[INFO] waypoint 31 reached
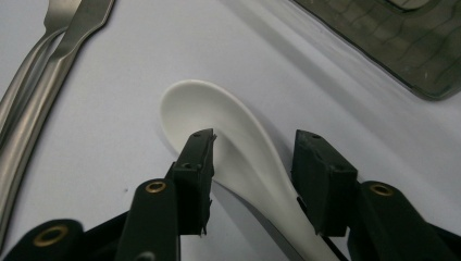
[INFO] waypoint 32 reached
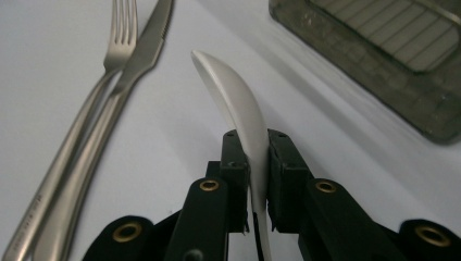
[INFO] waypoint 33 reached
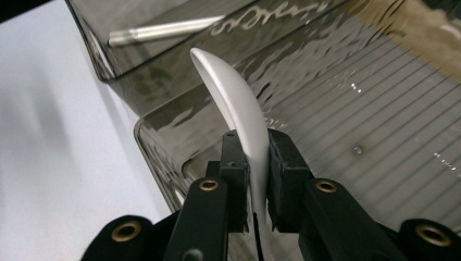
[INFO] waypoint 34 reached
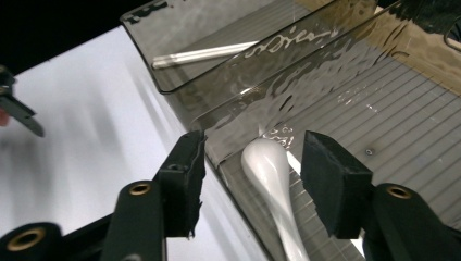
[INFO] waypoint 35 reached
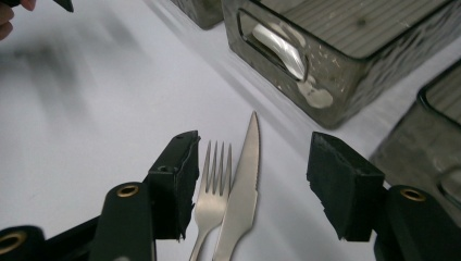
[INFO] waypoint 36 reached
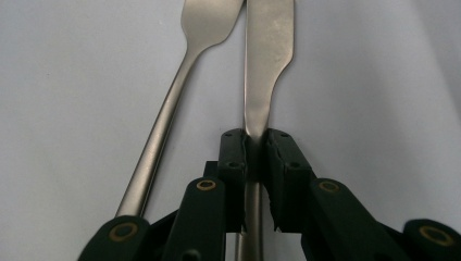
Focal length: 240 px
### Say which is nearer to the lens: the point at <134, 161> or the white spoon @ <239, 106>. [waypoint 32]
the white spoon @ <239, 106>

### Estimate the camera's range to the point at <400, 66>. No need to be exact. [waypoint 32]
0.12 m

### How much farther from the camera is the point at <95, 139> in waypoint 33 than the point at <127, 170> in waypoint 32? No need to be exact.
0.08 m

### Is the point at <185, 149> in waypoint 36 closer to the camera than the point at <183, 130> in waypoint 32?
yes

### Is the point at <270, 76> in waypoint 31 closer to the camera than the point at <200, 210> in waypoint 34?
yes

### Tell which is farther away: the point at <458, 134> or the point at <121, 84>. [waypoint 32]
the point at <121, 84>

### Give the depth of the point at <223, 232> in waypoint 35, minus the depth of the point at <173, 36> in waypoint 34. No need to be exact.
-0.16 m

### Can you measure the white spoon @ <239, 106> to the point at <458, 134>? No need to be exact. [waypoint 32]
0.12 m

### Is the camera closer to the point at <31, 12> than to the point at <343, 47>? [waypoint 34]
no

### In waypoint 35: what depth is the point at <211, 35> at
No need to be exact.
0.28 m

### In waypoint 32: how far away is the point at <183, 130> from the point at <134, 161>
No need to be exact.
0.04 m

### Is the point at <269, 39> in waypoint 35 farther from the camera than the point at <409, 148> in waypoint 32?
yes

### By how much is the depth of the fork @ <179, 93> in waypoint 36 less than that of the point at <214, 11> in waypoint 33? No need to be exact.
0.17 m

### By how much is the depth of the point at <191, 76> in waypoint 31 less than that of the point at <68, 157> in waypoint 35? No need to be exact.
0.09 m

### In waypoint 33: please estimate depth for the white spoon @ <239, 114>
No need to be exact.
0.09 m

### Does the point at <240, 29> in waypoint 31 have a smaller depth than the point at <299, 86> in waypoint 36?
no

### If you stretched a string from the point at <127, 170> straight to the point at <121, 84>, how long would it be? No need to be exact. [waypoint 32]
0.06 m

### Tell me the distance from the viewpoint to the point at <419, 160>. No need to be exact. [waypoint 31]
0.10 m

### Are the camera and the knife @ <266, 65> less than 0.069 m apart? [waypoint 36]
no

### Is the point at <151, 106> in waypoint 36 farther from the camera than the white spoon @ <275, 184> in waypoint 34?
no

